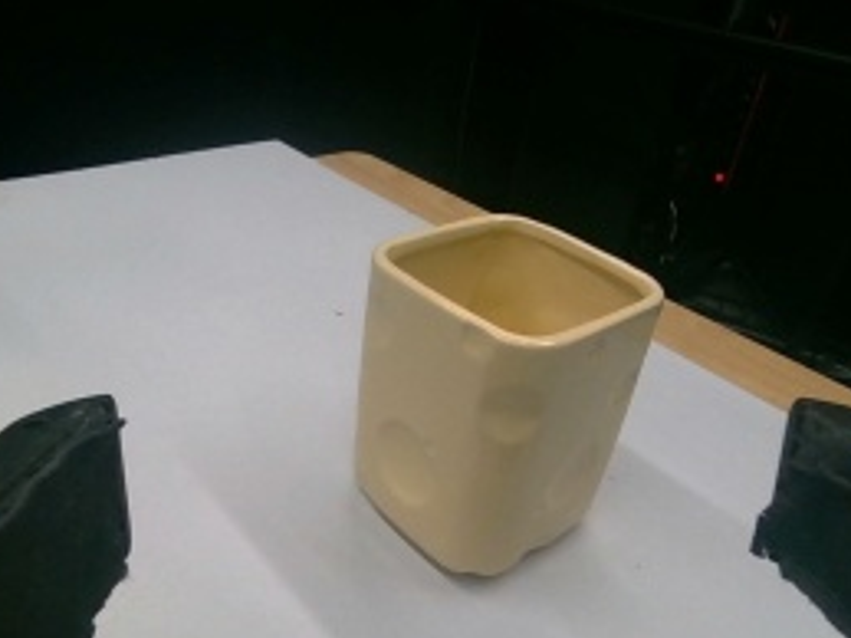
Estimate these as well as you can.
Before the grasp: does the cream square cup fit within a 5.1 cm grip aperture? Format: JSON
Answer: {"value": false}
